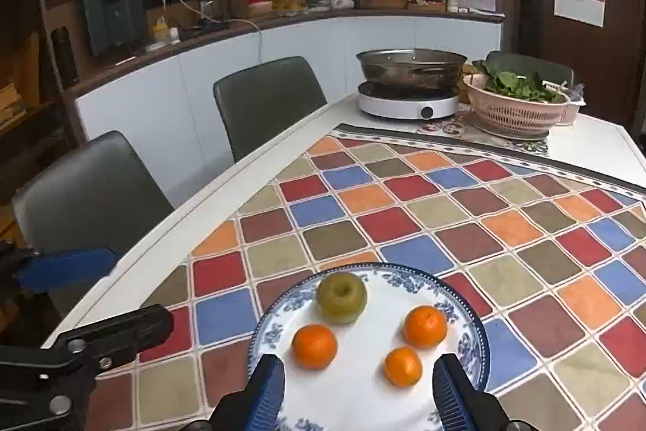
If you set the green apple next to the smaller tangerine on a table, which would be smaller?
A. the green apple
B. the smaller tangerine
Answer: B
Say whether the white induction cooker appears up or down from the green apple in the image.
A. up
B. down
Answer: A
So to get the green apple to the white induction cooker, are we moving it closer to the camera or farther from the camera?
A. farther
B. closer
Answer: A
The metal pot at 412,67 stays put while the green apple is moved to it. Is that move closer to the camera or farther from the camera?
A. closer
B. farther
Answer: B
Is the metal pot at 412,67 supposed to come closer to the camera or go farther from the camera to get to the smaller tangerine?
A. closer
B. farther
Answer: A
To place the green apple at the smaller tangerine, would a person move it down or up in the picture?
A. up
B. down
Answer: B
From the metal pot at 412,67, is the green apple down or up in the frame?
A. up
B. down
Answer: B
